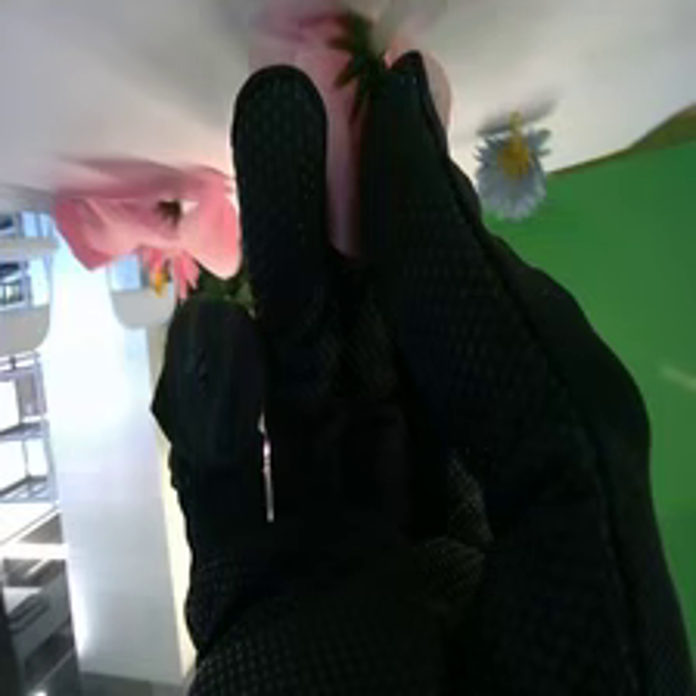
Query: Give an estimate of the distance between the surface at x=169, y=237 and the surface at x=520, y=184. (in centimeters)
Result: 16.5 centimeters.
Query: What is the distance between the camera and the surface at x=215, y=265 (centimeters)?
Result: 16.8 centimeters.
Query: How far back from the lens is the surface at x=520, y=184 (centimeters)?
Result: 17.4 centimeters.
